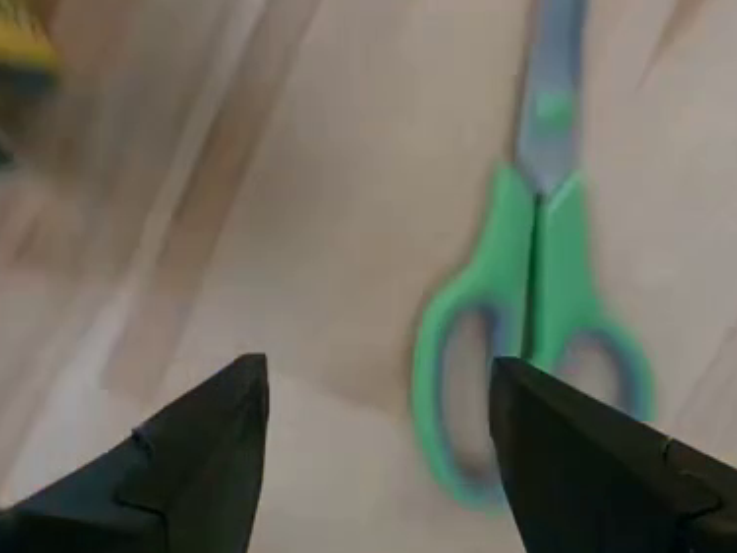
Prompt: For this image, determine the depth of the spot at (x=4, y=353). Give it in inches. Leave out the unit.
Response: 6.7

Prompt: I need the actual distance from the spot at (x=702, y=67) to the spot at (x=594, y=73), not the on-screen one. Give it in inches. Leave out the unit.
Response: 1.4

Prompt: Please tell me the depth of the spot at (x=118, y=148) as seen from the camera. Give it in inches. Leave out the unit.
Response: 6.4

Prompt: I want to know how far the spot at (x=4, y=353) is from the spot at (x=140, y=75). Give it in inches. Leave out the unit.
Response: 3.3

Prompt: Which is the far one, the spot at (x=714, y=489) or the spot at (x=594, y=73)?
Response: spot at (x=594, y=73)

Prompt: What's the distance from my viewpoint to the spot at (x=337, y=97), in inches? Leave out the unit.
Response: 6.9

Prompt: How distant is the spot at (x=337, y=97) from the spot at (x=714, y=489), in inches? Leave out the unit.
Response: 5.4

